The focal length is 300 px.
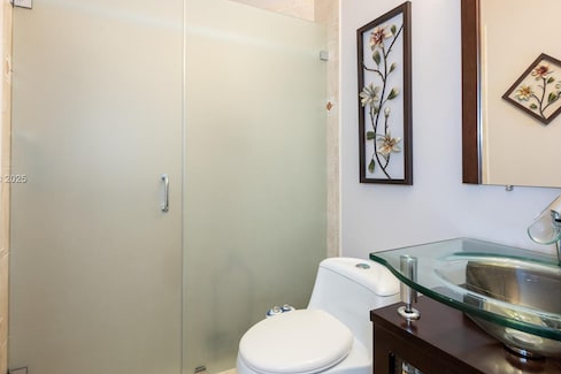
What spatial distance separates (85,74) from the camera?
49.1 inches

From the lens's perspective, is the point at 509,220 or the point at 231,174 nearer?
the point at 509,220

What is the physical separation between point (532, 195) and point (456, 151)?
29 cm

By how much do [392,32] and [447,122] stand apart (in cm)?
53

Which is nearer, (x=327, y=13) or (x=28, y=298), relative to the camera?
(x=28, y=298)

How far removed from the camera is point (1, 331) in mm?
1099

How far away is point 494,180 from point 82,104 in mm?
1679

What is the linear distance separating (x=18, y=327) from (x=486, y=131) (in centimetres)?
200

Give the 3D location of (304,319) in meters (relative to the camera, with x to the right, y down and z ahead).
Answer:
(0.09, 0.58, 1.36)

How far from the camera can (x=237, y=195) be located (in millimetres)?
1668

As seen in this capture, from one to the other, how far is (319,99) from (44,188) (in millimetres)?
1555

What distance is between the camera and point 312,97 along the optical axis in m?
1.89

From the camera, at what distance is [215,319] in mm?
1626

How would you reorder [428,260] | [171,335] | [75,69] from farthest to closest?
[171,335]
[75,69]
[428,260]

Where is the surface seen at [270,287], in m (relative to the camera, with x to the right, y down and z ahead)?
(-0.07, 0.59, 1.81)

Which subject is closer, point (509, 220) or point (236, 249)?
point (509, 220)

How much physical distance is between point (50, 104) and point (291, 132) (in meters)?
1.24

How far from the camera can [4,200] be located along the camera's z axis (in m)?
1.08

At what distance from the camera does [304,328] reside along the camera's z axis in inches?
50.5

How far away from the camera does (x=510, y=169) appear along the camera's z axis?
1.11 meters

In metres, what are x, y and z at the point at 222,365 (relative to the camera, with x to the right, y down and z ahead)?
(-0.33, 0.98, 1.65)

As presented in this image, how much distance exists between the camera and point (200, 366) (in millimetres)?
1586

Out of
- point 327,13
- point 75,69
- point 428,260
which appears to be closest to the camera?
point 428,260
